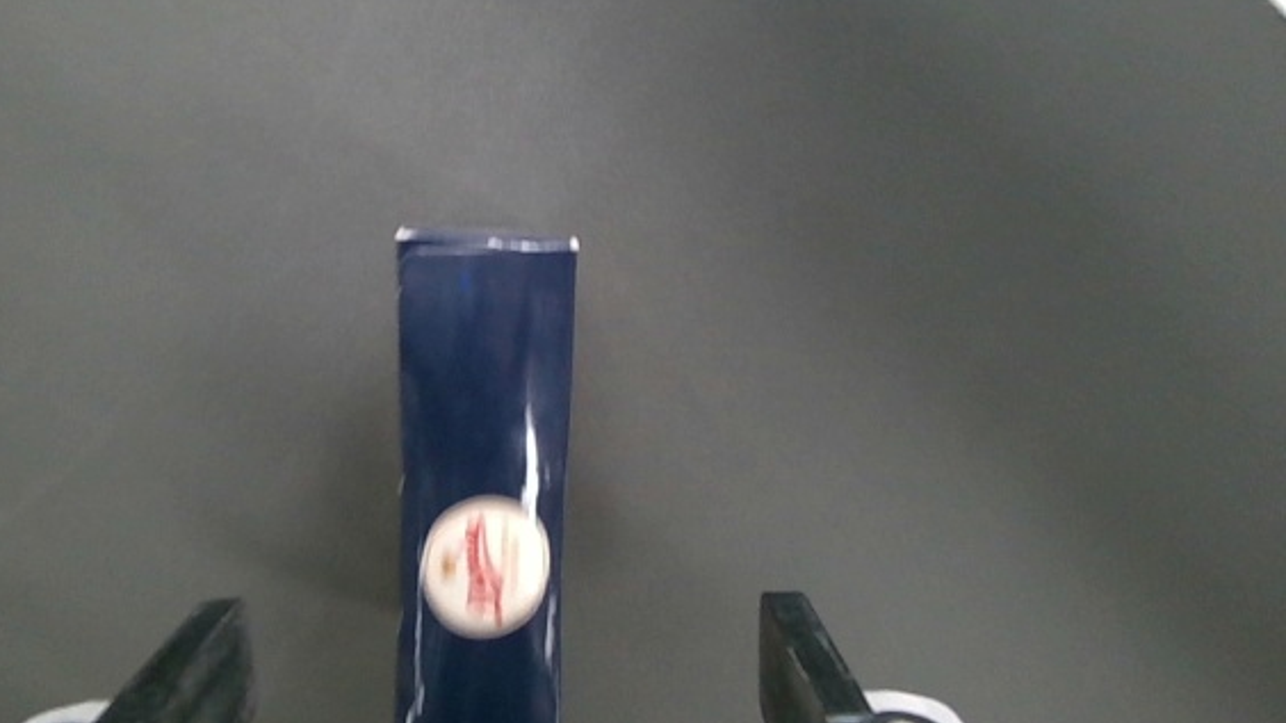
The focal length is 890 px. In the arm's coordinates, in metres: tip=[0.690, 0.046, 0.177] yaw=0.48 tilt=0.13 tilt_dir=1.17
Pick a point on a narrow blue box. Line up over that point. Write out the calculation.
Narrow blue box: at (486, 439)
Where the gripper would land: (490, 513)
Gap right in the picture ≈ -0.001 m
Gap up in the picture ≈ 0.018 m
Picture right, in the arm's axes = (cos(yaw), sin(yaw)) = (cos(0.48), sin(0.48)) = (0.887, 0.462)
Picture up, in the arm's axes = (-sin(yaw), cos(yaw)) = (-0.462, 0.887)
Move = gap right × picture right + gap up × picture up = -0.001 × (0.887, 0.462) + 0.018 × (-0.462, 0.887) = (-0.009, 0.016) m
Goal = tip + move = (0.690, 0.046) + (-0.009, 0.016) = (0.681, 0.062) m
Length of the move = √((-0.009)² + 0.016²) = 0.018 m
Lined up before the move (within 0.02 m)? 0.018 < 0.02, so yes
